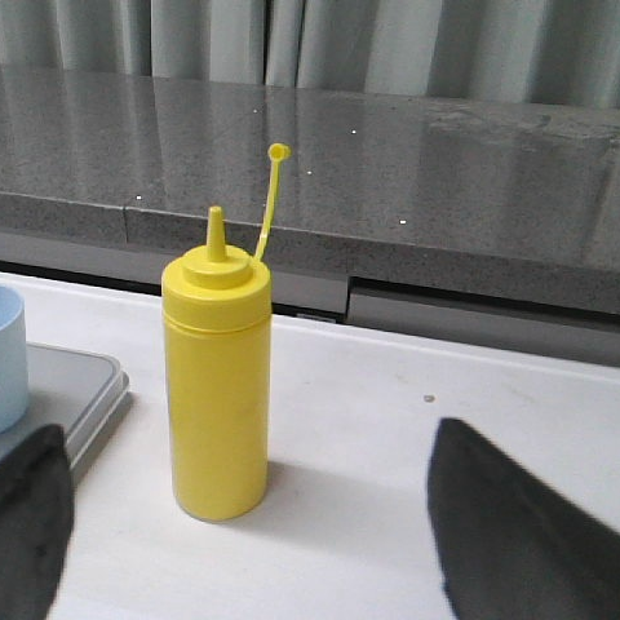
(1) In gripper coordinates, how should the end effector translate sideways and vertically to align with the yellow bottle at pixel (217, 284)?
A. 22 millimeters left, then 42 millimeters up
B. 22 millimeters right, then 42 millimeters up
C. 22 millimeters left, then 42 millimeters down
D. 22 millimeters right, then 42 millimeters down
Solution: C
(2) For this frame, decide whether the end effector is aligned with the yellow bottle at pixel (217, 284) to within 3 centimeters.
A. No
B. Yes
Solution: A
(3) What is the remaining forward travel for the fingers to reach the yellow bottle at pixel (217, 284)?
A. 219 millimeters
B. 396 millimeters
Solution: A
